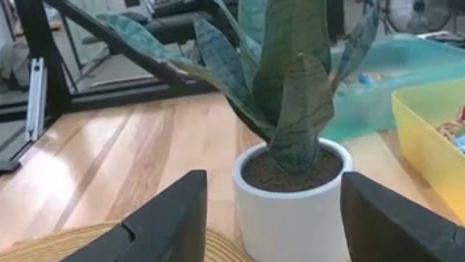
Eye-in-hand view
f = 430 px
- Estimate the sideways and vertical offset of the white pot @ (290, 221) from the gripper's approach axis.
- right: 2.8 centimetres, down: 12.0 centimetres
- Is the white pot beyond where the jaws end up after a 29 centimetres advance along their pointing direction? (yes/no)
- no
